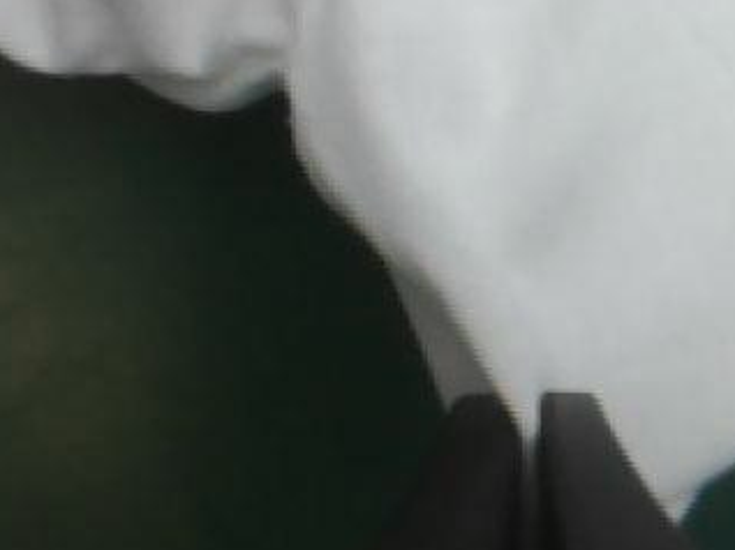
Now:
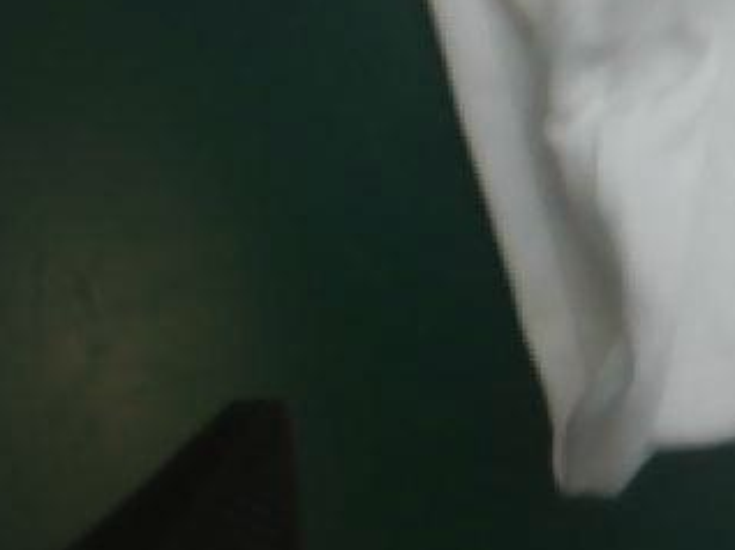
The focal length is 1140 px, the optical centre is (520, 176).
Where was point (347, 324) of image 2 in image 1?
[249, 414]
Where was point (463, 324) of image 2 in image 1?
[384, 389]
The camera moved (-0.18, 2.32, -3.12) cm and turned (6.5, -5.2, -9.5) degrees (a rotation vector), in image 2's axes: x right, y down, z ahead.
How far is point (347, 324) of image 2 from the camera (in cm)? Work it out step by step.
Same point in image 1: (249, 414)
Lens distortion: small
Corrected for the turn = (249, 414) rotated by (-6.5, 5.2, 9.5) degrees = (303, 506)
Disparity in y = 506 - 324 = 182 px
Pixels from centre = 506 - 176 = 330 px
Depth = (focal length * move down - pixels from centre * move ahead) / disparity = (1140 * 2.32 - 330 * (-3.12)) / 182 = (2644.8 - (-1029.6)) / 182 = 3674.4 / 182 = 20.2 cm
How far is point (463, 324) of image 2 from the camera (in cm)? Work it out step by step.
Same point in image 1: (384, 389)
Lens distortion: small
Corrected for the turn = (384, 389) rotated by (-6.5, 5.2, 9.5) degrees = (441, 506)
Disparity in y = 506 - 324 = 182 px
Pixels from centre = 506 - 176 = 330 px
Depth = (focal length * move down - pixels from centre * move ahead) / disparity = (1140 * 2.32 - 330 * (-3.12)) / 182 = (2644.8 - (-1029.6)) / 182 = 3674.4 / 182 = 20.2 cm
